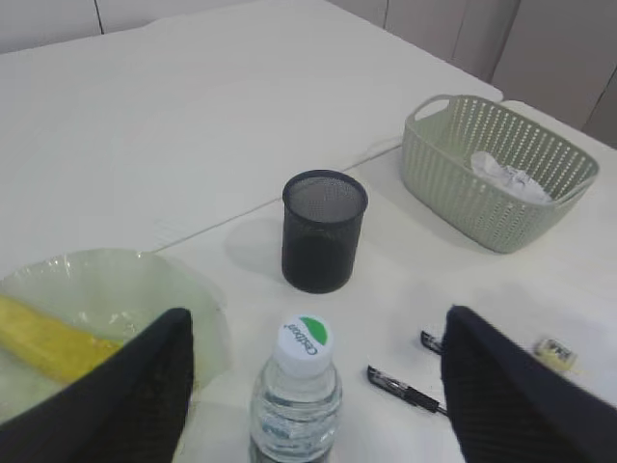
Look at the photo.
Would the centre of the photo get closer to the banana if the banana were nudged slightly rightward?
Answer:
Yes
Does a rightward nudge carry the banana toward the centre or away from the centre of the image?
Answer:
Toward the centre
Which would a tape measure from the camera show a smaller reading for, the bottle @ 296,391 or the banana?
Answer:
The bottle
